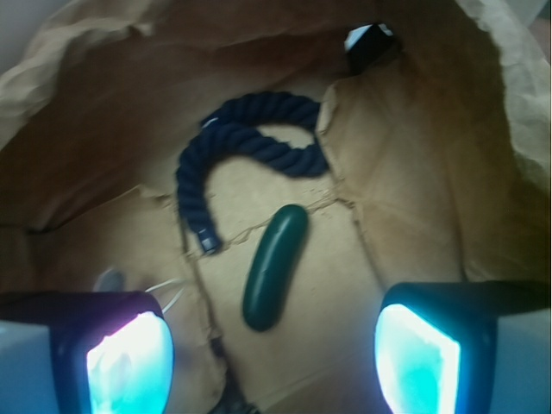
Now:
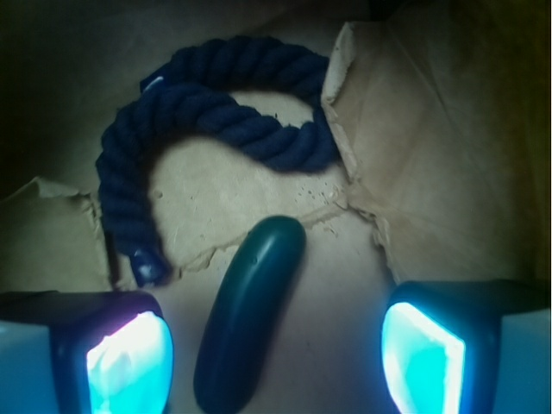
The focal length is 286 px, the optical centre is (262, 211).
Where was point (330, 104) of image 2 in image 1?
[322, 135]
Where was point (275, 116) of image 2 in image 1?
[288, 142]
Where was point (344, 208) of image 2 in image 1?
[334, 199]
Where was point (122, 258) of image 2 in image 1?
[191, 235]
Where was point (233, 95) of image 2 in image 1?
[259, 128]
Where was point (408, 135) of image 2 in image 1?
[376, 151]
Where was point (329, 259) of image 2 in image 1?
[326, 233]
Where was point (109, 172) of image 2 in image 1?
[184, 180]
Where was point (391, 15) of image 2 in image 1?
[363, 71]
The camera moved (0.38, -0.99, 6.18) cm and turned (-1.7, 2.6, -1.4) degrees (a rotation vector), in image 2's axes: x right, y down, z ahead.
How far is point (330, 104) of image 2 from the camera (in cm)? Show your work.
Same point in image 1: (322, 135)
Lens distortion: small
Without the rotation = (322, 135) rotated by (1.7, -2.6, 1.4) degrees = (311, 128)
Shift in y = 128 - 104 = 24 px
Pixels from centre = 128 - 211 = -83 px
Depth = (focal length · move down - pixels from centre · move ahead) / shift = (286 · (-0.99) - (-83) · 6.18) / 24 = (-283.14 - (-512.94)) / 24 = 229.8 / 24 = 9.6 cm
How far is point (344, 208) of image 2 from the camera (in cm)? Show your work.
Same point in image 1: (334, 199)
Lens distortion: small
Without the rotation = (334, 199) rotated by (1.7, -2.6, 1.4) degrees = (321, 192)
Shift in x = 321 - 344 = -23 px
Pixels from centre = 321 - 262 = 59 px
Depth = (focal length · move right - pixels from centre · move ahead) / shift = (286 · 0.38 - 59 · 6.18) / (-23) = (108.68 - 364.62) / (-23) = -255.94 / (-23) = 11.1 cm
